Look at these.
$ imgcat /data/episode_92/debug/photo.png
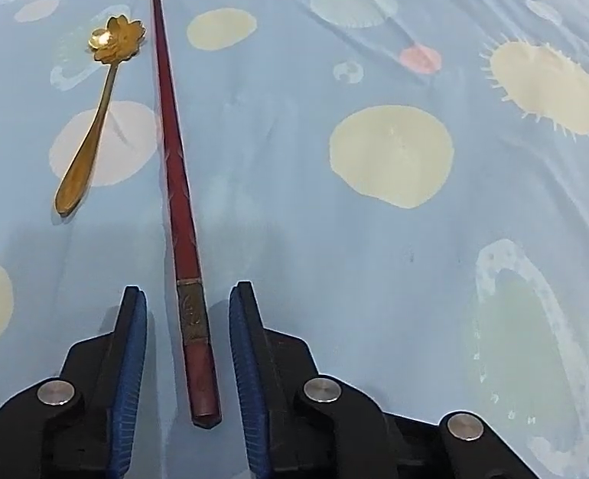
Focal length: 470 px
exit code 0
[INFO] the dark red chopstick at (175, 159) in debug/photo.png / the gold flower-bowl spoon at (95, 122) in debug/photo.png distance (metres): 0.045
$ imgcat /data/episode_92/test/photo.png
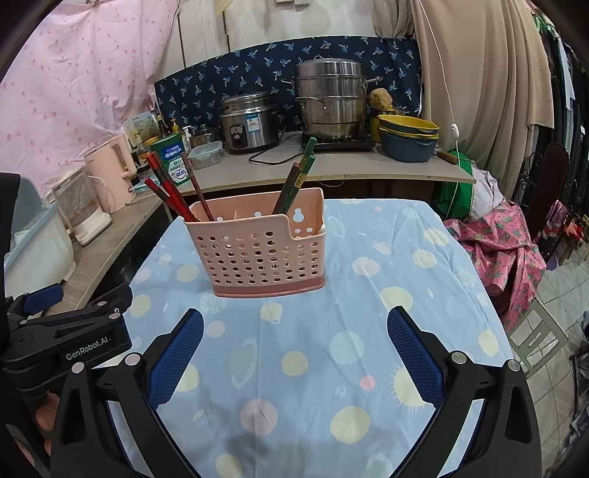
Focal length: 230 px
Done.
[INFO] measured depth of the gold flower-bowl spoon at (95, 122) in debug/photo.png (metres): 0.172
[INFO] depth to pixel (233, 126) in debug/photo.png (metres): 0.169
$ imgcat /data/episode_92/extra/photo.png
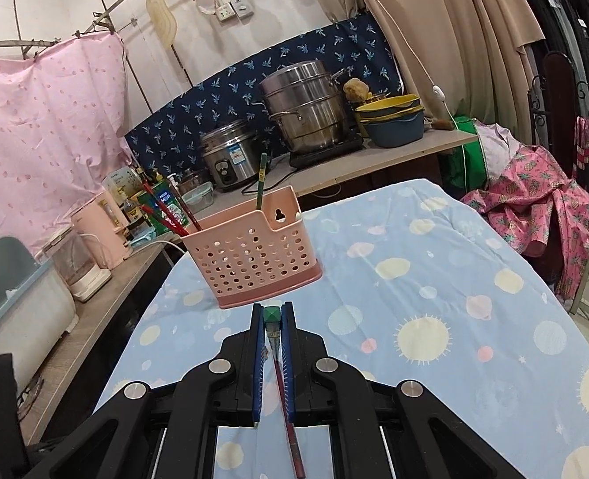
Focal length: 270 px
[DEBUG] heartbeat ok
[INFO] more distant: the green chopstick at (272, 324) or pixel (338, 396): green chopstick at (272, 324)
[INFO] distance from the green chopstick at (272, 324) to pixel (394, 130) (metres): 0.834
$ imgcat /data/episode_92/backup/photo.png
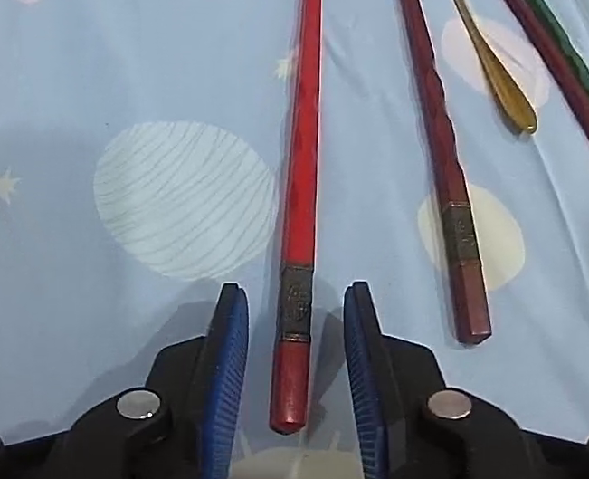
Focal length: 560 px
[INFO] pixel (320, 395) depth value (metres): 0.125
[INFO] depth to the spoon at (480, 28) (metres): 0.199
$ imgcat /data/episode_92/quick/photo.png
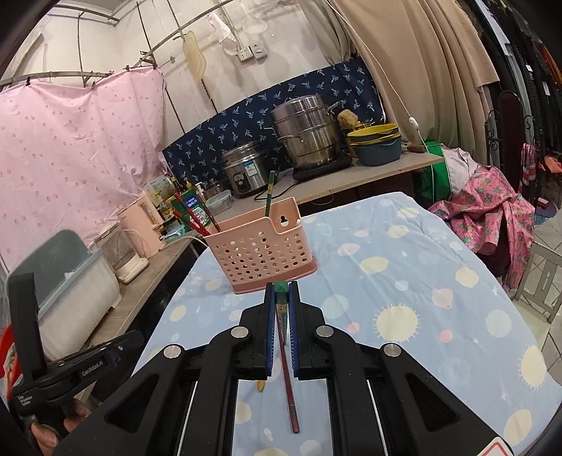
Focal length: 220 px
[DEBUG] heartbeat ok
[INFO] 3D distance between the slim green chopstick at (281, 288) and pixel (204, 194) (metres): 1.271
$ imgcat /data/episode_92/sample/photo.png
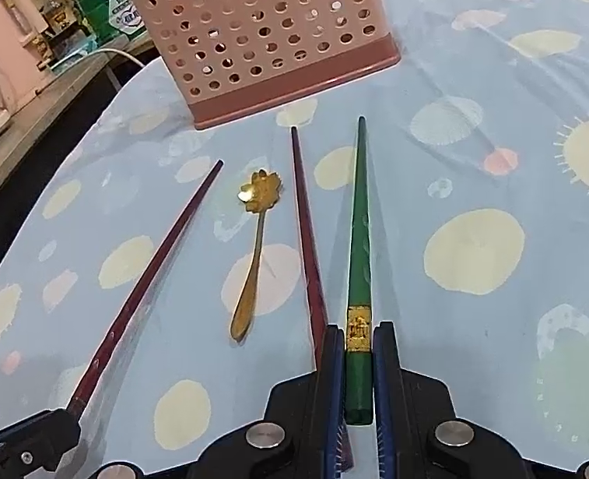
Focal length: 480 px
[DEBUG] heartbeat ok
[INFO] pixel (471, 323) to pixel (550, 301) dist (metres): 0.032
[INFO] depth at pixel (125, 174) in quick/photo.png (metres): 0.971
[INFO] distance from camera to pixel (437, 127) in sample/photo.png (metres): 0.271
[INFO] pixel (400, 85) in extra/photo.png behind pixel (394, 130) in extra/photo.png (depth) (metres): 0.224
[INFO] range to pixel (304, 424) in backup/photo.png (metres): 0.119
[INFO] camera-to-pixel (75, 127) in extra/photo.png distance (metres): 0.892
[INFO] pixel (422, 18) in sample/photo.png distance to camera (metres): 0.397
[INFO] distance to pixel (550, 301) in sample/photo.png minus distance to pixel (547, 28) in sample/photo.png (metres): -0.139
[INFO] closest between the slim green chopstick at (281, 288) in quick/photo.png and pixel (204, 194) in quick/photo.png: slim green chopstick at (281, 288) in quick/photo.png
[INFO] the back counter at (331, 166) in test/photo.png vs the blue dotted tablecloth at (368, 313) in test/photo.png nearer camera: blue dotted tablecloth
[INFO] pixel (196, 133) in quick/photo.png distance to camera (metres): 1.214
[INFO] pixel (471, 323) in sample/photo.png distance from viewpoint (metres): 0.177
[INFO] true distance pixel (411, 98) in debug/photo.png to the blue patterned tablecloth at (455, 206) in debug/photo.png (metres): 0.053
